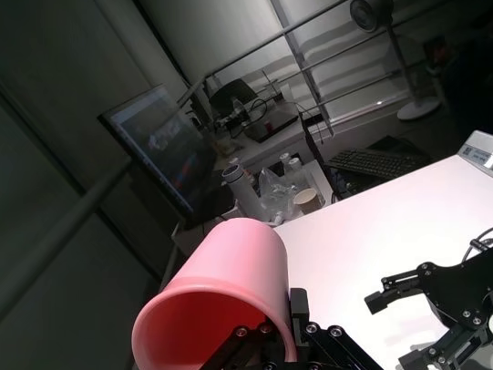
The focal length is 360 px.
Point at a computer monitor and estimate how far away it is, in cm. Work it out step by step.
Pixel: (163, 141)
Edge pixels: (128, 100), (207, 190)
Apparent span = √((207 − 128)² + (190 − 100)²) = 120 px
True span ≈ 37.0 cm
Depth = focal length × true span / apparent span = 360 × 37.0 / 120 = 111.0 cm
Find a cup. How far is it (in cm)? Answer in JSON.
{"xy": [231, 282], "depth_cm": 13.4}
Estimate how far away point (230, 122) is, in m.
2.217
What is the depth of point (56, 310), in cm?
94.3
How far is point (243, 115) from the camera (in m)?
2.109
